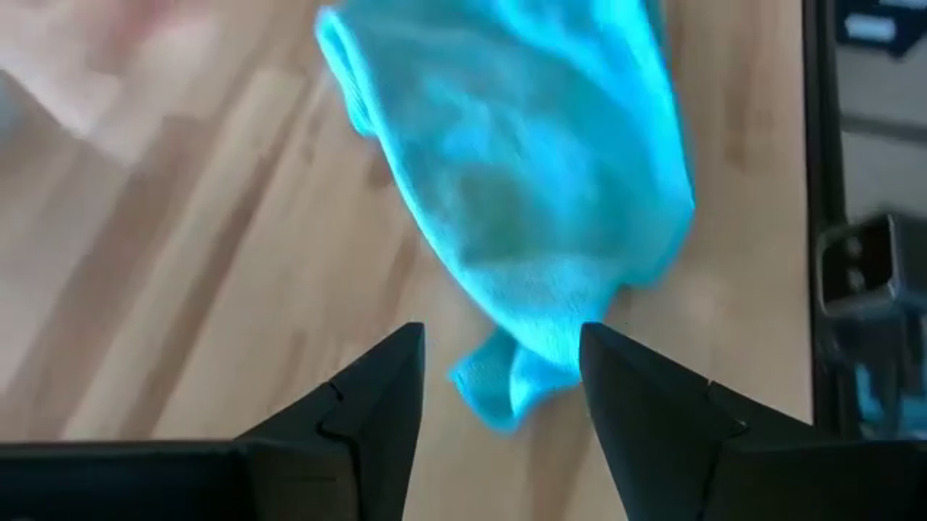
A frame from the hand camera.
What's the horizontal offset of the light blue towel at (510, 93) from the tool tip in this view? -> right: 15 millimetres
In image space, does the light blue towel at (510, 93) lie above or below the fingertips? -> above
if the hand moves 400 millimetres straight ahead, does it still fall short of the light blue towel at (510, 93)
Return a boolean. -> false
